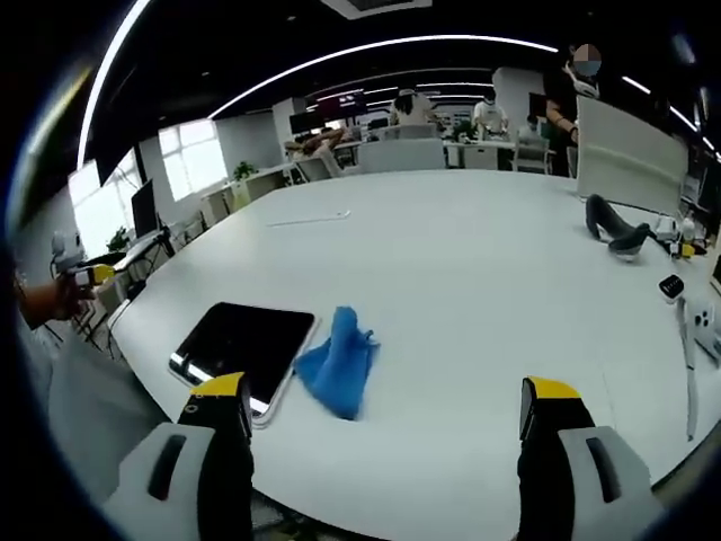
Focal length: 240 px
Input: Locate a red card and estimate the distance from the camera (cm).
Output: not in the image
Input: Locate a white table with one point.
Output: (473,282)
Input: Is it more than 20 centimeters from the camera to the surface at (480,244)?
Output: yes
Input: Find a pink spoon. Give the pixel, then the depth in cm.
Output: no pink spoon in this image
